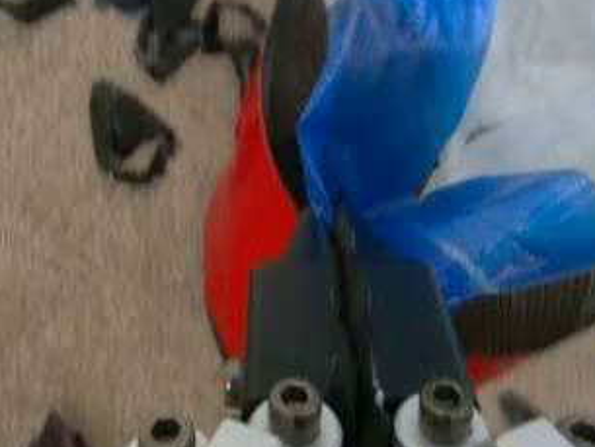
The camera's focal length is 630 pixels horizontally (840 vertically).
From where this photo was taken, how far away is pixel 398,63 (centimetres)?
12.7 centimetres

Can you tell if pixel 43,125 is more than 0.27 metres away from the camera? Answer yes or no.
yes

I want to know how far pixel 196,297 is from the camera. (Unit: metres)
0.424 metres

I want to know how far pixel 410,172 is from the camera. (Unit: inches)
5.2 inches

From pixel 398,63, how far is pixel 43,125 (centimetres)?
34.9 centimetres

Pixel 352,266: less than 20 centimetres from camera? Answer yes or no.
yes

